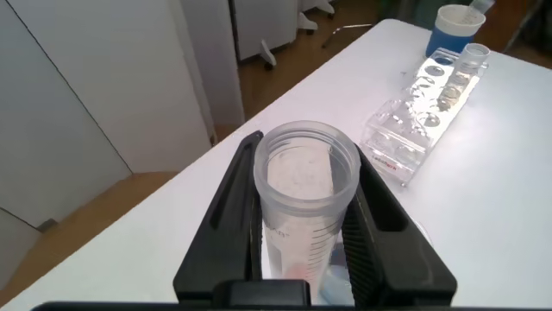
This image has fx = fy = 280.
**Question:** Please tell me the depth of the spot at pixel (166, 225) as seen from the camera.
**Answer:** 34.9 centimeters

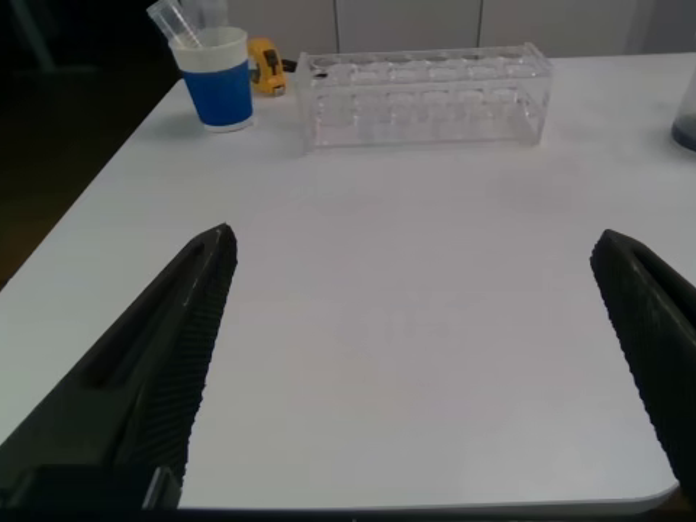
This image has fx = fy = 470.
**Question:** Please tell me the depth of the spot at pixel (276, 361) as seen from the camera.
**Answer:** 28.0 centimeters

